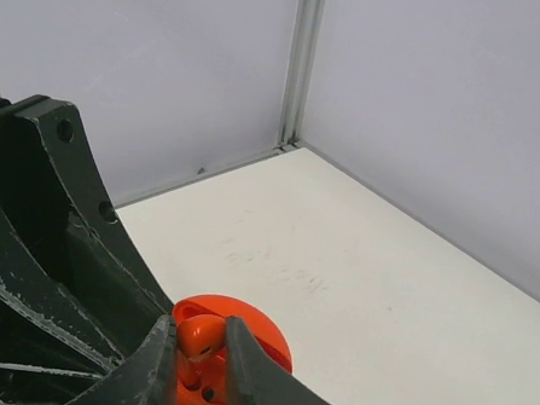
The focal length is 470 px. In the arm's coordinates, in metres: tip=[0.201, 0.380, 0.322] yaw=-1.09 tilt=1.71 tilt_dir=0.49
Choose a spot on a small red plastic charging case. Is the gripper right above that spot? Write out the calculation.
Small red plastic charging case: pixel (207, 400)
Going straight down, the gripper lands at: (202, 327)
Error right in the image ≈ 0.003 m
Error up in the image ≈ -0.010 m
Image right, in the arm's axes = (cos(yaw), sin(yaw)) = (cos(-1.09), sin(-1.09)) = (0.462, -0.887)
Image up, in the arm's axes = (-sin(yaw), cos(yaw)) = (0.887, 0.462)
Move = error right × image right + error up × image up = 0.003 × (0.462, -0.887) + (-0.010) × (0.887, 0.462) = (-0.007, -0.007) m
Target = tip + move = (0.201, 0.380) + (-0.007, -0.007) = (0.194, 0.373) m
Distance to move = √((-0.007)² + (-0.007)²) = 0.010 m
Lined up (within 0.02 m)? 0.010 < 0.02, so yes
